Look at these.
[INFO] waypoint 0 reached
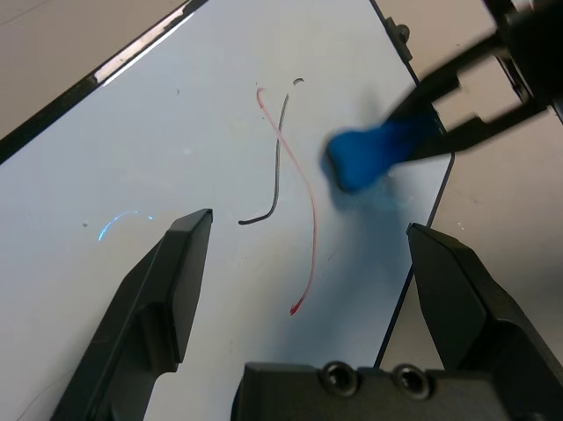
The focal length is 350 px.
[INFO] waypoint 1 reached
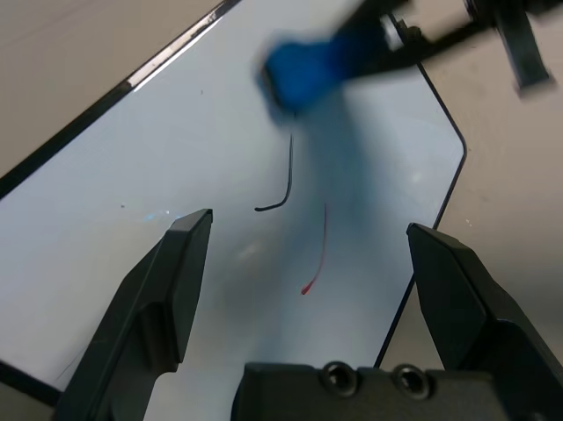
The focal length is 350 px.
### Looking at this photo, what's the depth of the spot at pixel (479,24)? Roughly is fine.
158 mm

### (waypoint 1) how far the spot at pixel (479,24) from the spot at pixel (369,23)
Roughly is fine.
57 mm

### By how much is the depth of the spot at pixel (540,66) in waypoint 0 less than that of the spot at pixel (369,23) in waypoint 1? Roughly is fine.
33 mm

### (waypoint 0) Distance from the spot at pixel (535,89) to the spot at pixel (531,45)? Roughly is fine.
20 mm

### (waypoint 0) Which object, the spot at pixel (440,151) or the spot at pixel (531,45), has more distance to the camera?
The spot at pixel (440,151)

